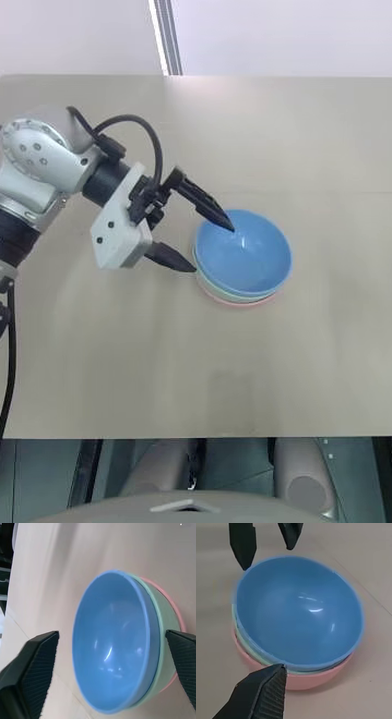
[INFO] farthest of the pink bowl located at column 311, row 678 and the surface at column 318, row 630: the surface at column 318, row 630
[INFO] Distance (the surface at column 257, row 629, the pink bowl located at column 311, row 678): 3.2 inches
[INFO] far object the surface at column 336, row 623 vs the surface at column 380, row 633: the surface at column 380, row 633
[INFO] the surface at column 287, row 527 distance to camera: 11.4 inches
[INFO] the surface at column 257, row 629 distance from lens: 12.8 inches
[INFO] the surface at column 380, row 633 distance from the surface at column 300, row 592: 5.4 inches
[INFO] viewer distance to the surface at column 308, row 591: 13.9 inches
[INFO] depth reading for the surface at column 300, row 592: 13.8 inches
